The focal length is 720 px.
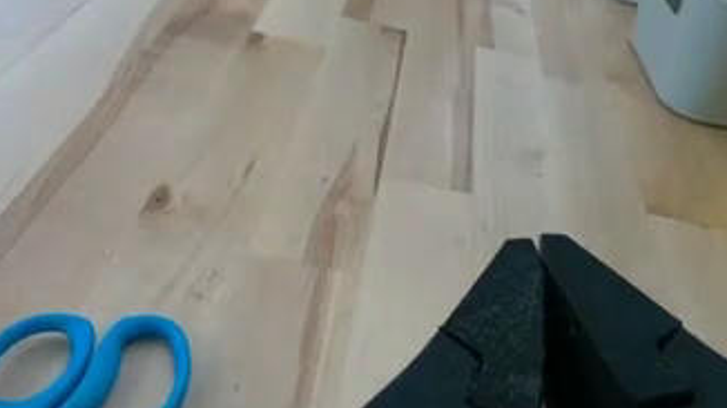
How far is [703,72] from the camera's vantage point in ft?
1.320

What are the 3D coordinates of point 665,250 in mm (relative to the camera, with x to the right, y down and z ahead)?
(139, 22, 321)

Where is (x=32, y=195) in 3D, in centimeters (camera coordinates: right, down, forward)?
(-12.4, -0.4, 29.5)

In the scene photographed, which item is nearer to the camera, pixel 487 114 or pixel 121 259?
pixel 121 259

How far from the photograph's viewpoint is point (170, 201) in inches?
11.88

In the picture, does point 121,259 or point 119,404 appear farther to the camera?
point 121,259

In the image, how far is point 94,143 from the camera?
0.324 m

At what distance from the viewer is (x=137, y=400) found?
23.4 centimetres

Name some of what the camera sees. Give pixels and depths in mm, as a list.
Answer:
- blue scissors (59, 389): 225 mm

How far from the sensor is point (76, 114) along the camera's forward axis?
0.338m

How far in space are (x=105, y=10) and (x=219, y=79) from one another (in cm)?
9.0

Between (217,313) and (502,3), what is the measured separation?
356 mm

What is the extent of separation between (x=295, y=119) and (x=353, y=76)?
0.056 m

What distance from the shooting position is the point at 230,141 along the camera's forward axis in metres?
0.338

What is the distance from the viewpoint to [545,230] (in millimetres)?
321

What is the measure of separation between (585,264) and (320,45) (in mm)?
350

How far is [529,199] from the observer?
1.106ft

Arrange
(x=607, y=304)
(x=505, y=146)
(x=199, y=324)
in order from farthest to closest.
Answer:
(x=505, y=146) > (x=199, y=324) > (x=607, y=304)
